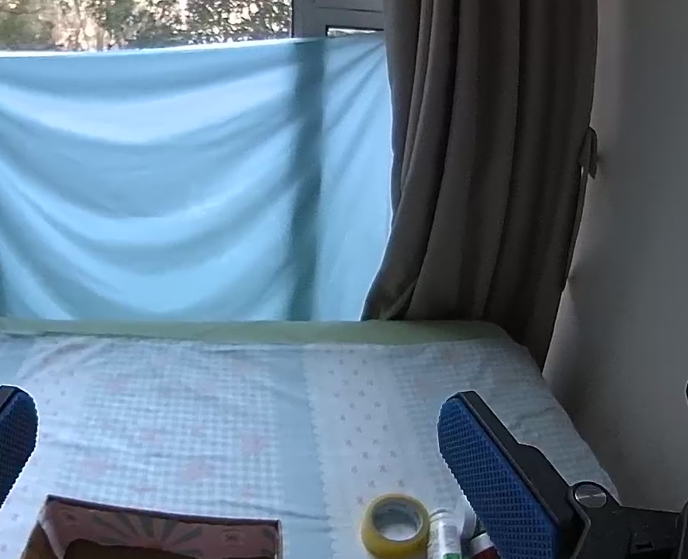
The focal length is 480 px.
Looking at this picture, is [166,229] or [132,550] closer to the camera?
[132,550]

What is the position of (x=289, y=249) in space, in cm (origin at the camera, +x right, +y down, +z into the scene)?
(-13.9, -7.7, 121.6)

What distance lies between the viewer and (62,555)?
0.48m

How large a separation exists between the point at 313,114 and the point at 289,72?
0.367 feet

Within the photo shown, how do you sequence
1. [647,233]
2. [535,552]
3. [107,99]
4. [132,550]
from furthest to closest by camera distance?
[107,99], [647,233], [132,550], [535,552]

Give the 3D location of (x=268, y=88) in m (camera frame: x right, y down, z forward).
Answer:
(-0.161, -0.436, 1.024)

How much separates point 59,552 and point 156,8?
109.7 centimetres

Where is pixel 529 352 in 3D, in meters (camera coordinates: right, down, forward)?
(0.484, 0.186, 1.164)

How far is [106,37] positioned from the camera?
921 millimetres

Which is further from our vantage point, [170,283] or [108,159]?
[170,283]

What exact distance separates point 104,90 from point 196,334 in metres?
0.61

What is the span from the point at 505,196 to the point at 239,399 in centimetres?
70.1

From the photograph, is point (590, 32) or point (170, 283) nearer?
point (590, 32)

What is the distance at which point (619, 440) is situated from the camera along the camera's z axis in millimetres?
873

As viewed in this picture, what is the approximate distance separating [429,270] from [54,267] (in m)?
0.96

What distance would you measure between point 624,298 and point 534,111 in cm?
43.7

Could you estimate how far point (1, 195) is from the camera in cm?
99.9

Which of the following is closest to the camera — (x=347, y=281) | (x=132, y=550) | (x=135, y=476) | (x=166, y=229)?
(x=132, y=550)

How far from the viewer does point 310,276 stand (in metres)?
1.27

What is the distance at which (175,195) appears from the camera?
1094mm

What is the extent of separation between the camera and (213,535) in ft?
1.73

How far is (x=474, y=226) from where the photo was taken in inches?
41.13

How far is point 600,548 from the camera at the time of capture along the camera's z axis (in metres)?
0.07
